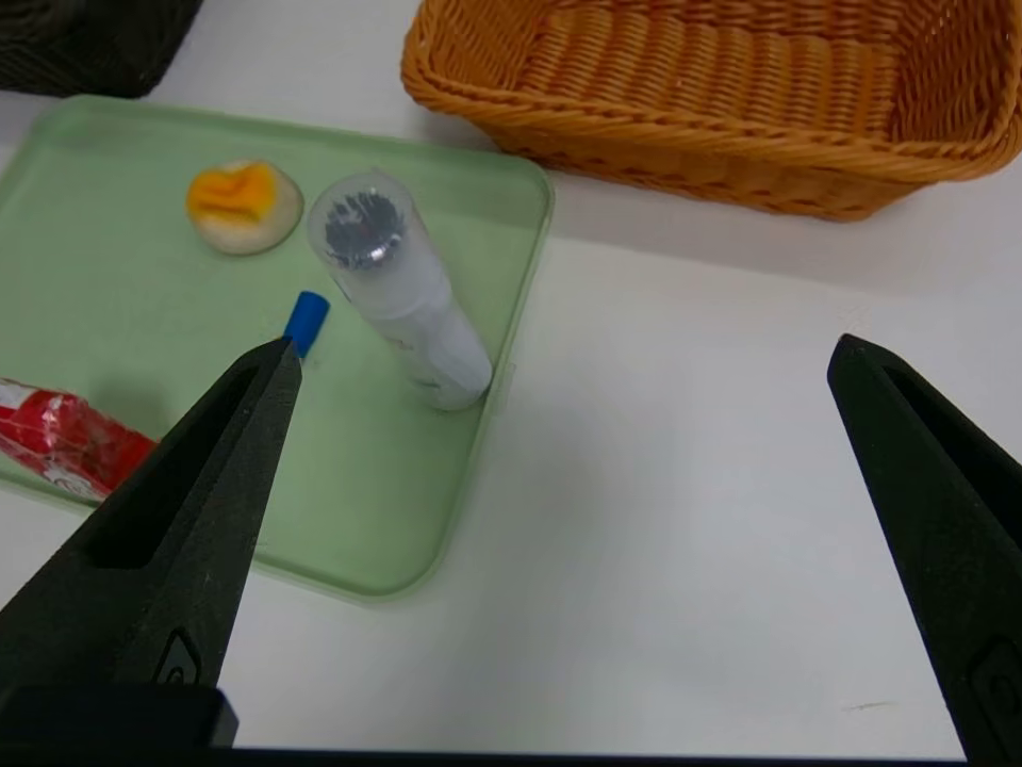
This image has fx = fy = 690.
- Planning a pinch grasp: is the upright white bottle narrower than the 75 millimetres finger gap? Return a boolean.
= True
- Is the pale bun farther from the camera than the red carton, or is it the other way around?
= pale bun
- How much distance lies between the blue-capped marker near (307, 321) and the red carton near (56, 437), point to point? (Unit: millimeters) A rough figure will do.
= 139
